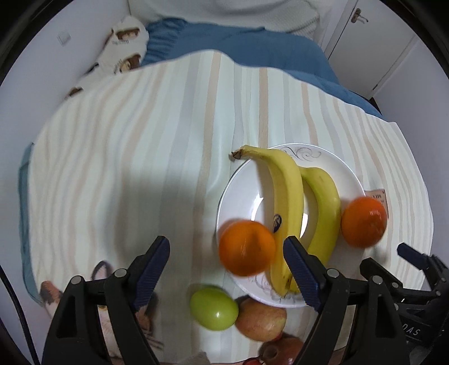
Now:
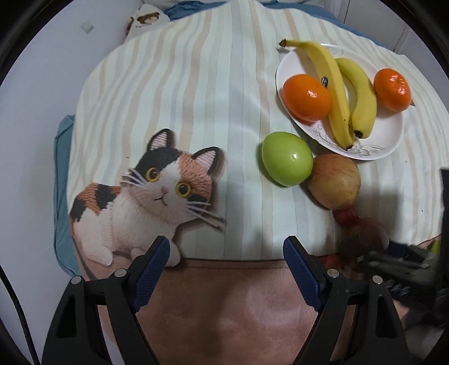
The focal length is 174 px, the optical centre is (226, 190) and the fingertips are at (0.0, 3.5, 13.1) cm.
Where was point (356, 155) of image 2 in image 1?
[289, 301]
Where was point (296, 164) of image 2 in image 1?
[219, 319]
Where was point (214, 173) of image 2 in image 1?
[150, 315]
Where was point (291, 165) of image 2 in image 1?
[214, 321]
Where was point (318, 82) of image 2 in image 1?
[264, 227]
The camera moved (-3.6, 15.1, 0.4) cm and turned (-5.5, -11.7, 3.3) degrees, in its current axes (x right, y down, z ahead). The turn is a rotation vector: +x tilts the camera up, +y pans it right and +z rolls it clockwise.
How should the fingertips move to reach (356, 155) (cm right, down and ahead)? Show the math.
Match in image 1: (289, 301)
Lens distortion: too large to triangulate
Depth: about 16.1 cm
Right of the camera: about 15.5 cm
Down from the camera: about -4.2 cm
Offset = (right, down, depth) - fingertips = (15.5, -4.2, 16.1) - (0.0, 3.5, 13.1) = (15.5, -7.7, 3.0) cm
Between the fingers? no
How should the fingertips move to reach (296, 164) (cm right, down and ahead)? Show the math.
Match in image 1: (219, 319)
Lens distortion: too large to triangulate
Depth: about 15.2 cm
Right of the camera: about 6.5 cm
Down from the camera: about -2.4 cm
Offset = (right, down, depth) - fingertips = (6.5, -2.4, 15.2) - (0.0, 3.5, 13.1) = (6.5, -5.9, 2.1) cm
Between the fingers? no
